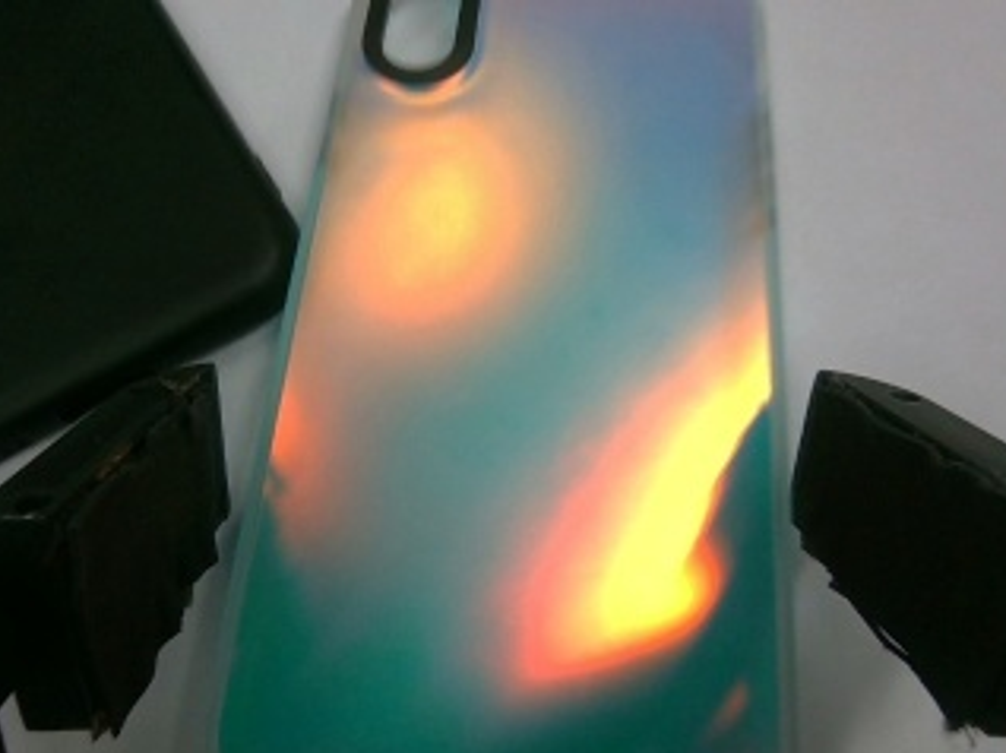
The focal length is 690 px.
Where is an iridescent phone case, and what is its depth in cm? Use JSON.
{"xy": [507, 599], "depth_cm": 8.5}
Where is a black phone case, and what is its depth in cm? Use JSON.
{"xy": [39, 232], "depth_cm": 10.9}
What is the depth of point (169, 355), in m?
0.11
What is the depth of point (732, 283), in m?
0.11
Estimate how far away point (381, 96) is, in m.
0.12
